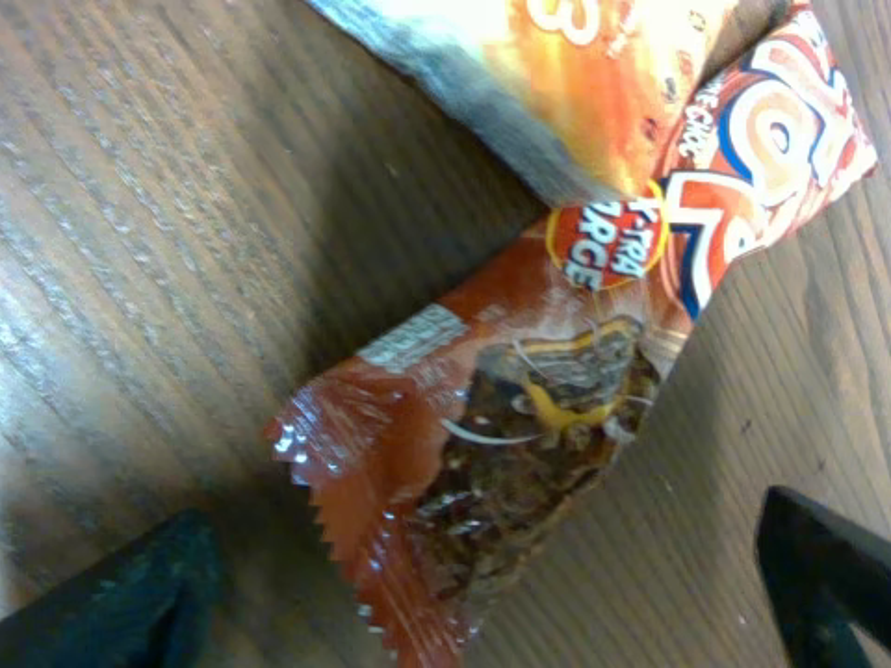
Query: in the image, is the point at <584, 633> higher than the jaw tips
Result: No.
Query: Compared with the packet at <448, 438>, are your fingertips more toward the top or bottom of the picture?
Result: Bottom.
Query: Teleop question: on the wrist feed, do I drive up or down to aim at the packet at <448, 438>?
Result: Up.
